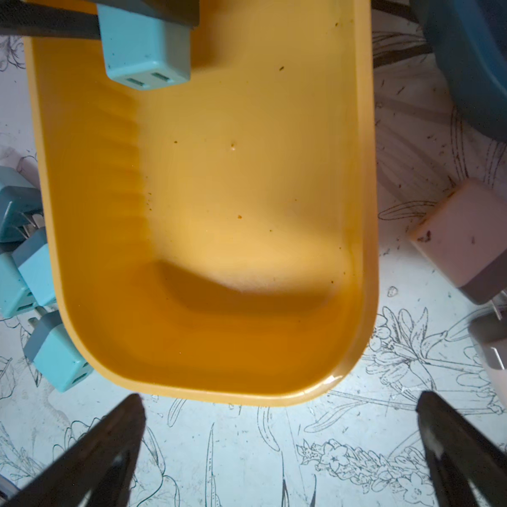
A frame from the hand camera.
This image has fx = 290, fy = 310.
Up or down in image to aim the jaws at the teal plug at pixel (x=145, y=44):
Up
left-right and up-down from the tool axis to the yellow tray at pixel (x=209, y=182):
Left 2.0 inches, then up 1.6 inches
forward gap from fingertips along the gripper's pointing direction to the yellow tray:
5.1 inches
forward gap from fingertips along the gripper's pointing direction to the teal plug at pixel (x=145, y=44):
4.0 inches
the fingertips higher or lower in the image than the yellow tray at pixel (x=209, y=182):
Lower
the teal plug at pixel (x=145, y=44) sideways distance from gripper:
Left 2.6 inches
